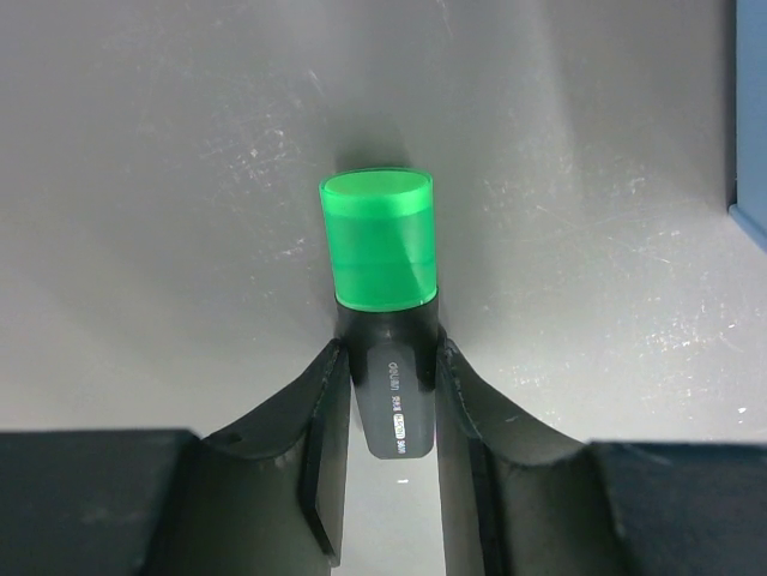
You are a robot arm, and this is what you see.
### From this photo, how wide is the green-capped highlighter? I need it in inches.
roughly 1.0 inches

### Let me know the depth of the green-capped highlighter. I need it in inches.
roughly 4.1 inches

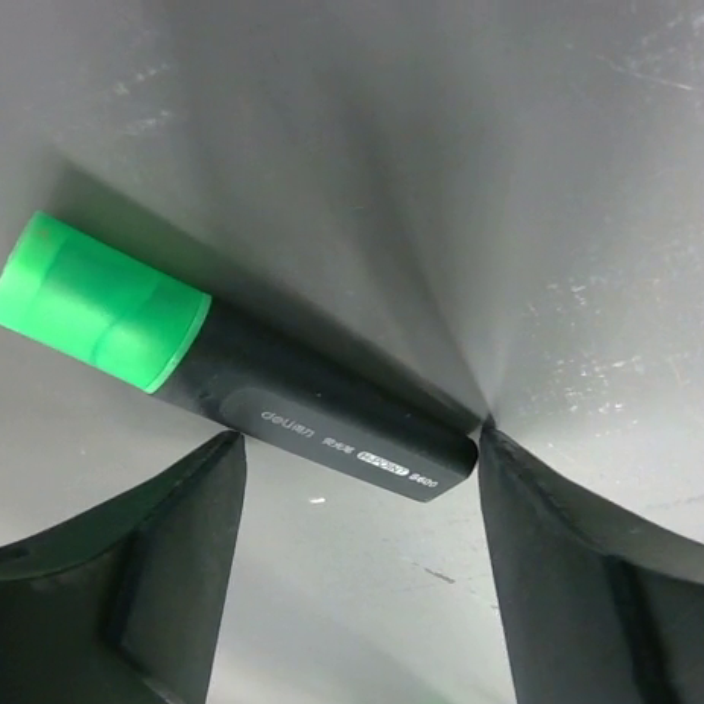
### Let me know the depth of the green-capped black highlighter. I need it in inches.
roughly 4.1 inches

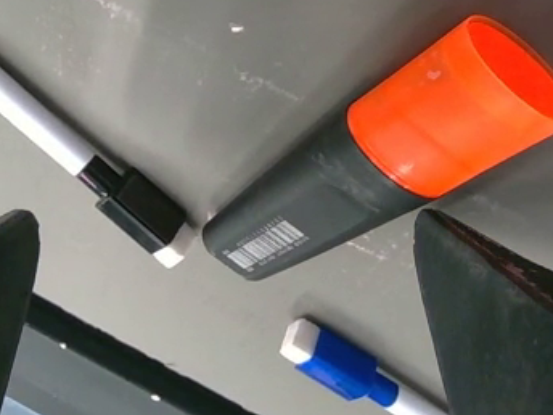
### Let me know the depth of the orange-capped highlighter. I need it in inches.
roughly 4.2 inches

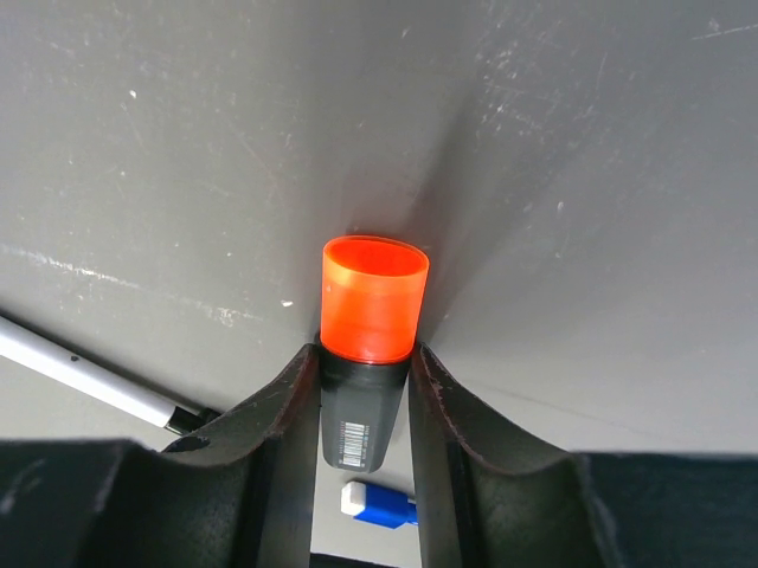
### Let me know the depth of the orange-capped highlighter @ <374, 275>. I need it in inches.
roughly 4.4 inches

